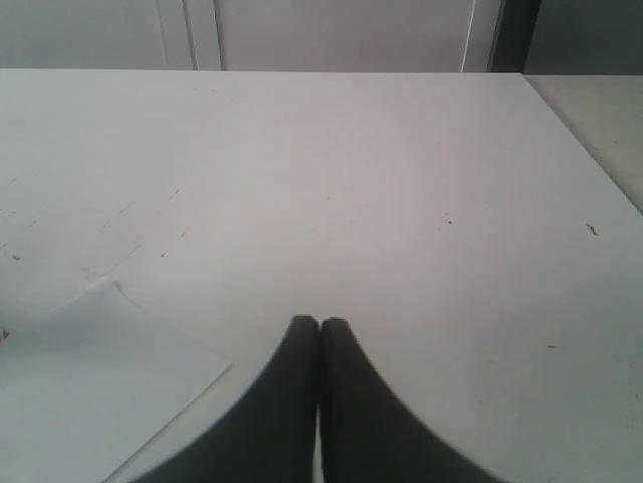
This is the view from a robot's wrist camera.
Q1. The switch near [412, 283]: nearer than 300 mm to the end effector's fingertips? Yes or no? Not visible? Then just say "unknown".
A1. unknown

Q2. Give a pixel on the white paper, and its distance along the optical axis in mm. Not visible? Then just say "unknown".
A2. [90, 387], 295 mm

